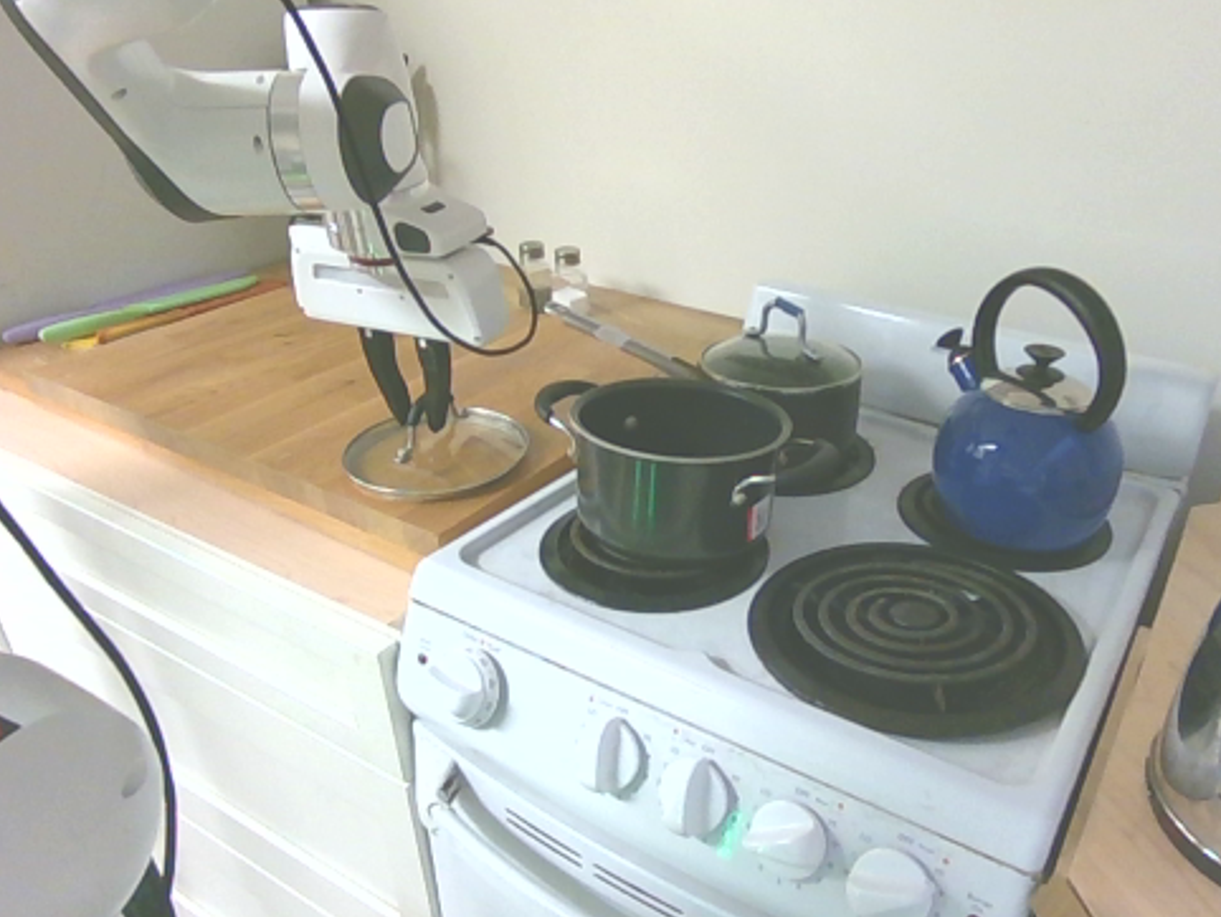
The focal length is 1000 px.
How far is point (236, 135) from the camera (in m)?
0.65
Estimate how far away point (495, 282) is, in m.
0.81
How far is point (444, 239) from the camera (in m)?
0.77
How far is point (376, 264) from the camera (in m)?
0.80
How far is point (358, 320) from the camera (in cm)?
85.8
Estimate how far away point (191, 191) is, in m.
0.67
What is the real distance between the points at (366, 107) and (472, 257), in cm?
15.4
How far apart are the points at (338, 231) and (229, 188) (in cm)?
11.6
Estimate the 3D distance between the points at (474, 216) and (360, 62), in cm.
14.2
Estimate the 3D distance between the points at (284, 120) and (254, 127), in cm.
2.1
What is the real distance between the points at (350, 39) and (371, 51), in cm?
1.6
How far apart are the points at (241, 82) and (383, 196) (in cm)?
11.1
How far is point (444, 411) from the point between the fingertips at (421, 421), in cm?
3.2
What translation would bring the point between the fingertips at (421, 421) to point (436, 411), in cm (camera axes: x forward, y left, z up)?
-3.0, -2.2, 0.7
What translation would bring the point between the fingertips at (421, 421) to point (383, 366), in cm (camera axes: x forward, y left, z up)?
-3.0, 2.5, 4.7
